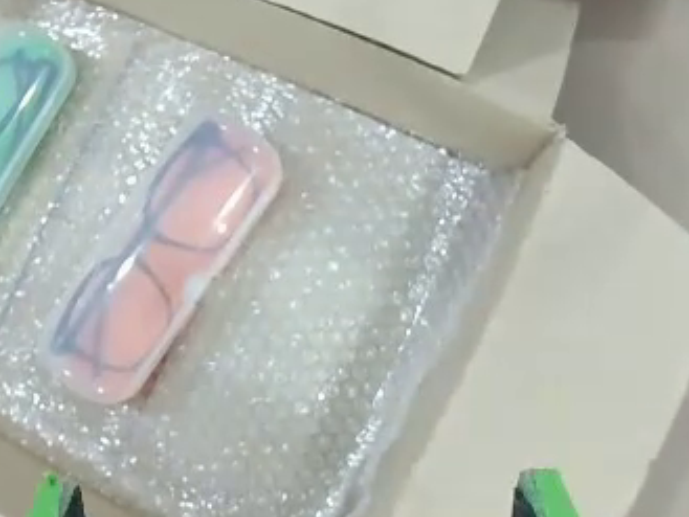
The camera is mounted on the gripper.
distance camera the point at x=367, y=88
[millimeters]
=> 371 mm.
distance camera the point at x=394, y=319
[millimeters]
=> 395 mm.
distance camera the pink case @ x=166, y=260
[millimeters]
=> 402 mm.
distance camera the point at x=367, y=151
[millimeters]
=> 402 mm.
